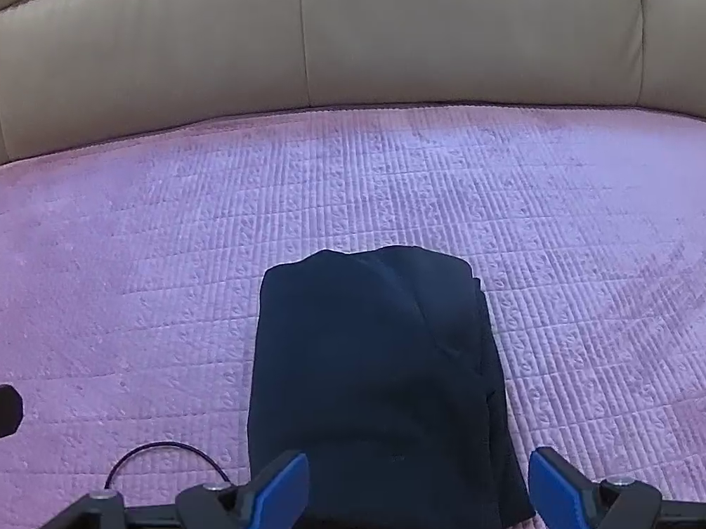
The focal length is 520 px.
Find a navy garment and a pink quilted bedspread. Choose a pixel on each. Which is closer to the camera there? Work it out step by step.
Navy garment: at (375, 366), depth ~ 47.9 cm
Pink quilted bedspread: at (680, 343), depth ~ 57.2 cm
Compare the depths: 47.9 < 57.2
Closer: navy garment
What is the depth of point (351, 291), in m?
0.536
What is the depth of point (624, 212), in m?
0.732
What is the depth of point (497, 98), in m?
0.897
